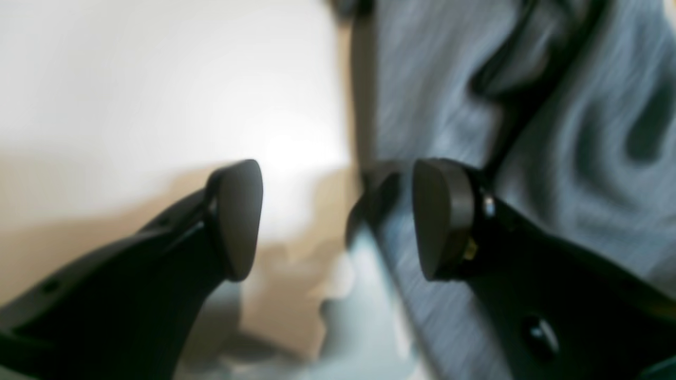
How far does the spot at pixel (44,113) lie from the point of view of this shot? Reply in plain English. Roughly 9.7cm.
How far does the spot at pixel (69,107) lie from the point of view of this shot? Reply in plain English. Roughly 9.9cm.
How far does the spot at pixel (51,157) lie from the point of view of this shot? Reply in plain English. Roughly 9.7cm.
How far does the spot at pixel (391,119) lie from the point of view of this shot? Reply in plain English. Roughly 13.0cm.
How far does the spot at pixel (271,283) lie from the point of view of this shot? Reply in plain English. Roughly 12.7cm.
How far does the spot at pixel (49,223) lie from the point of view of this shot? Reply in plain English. Roughly 9.9cm.
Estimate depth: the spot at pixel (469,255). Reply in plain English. 7.9cm or so.
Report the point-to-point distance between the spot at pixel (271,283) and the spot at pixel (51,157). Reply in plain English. Roughly 9.2cm.
